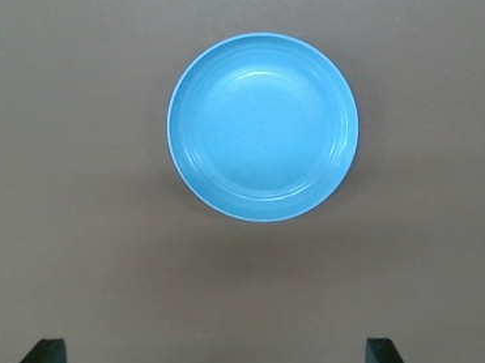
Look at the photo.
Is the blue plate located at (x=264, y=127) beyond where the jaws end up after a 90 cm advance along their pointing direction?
no
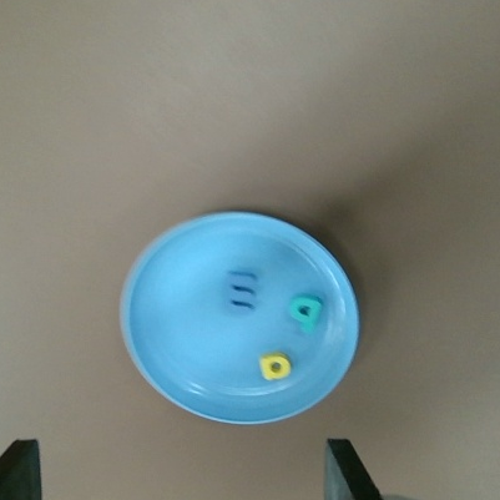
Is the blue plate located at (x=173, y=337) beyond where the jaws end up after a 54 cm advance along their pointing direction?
no
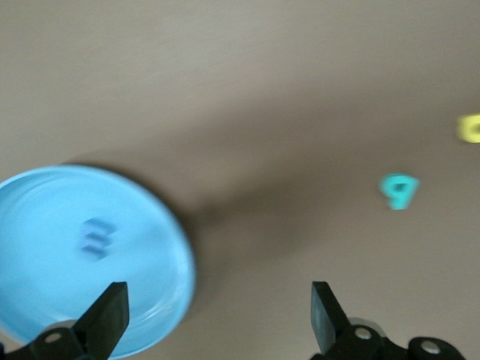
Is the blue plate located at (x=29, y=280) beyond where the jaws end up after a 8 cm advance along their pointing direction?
yes
